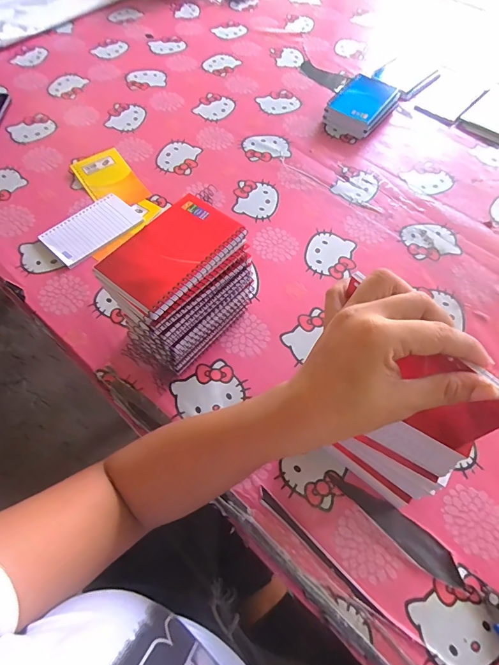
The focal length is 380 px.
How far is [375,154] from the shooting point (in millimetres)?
670

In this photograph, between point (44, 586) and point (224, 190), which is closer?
point (44, 586)

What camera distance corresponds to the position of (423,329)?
211mm

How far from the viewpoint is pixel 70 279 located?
51.8 cm

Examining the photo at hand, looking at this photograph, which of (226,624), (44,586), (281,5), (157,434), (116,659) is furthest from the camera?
(281,5)

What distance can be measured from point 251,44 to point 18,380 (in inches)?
50.03

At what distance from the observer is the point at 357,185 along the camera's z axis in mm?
622

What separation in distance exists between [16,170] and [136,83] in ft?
1.020

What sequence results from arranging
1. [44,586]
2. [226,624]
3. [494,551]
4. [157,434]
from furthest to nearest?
[226,624] > [494,551] > [157,434] > [44,586]

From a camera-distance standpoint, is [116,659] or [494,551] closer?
[116,659]

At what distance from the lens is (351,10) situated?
938 millimetres

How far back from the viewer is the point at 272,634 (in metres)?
0.500

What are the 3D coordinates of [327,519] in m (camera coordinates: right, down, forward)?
(0.079, 0.188, 0.382)

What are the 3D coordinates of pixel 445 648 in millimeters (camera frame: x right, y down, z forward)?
(171, 276, 331)

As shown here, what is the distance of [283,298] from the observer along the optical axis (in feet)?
1.667

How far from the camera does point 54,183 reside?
622 mm

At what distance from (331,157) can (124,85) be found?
1.448 feet

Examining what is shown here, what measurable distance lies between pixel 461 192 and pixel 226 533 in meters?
0.639

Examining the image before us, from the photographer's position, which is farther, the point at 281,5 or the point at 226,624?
the point at 281,5

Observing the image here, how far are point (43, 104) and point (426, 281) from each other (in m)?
0.763

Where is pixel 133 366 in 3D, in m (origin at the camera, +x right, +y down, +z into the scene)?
(-0.137, 0.040, 0.447)

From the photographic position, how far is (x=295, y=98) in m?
0.747

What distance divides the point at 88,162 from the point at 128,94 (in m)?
0.212
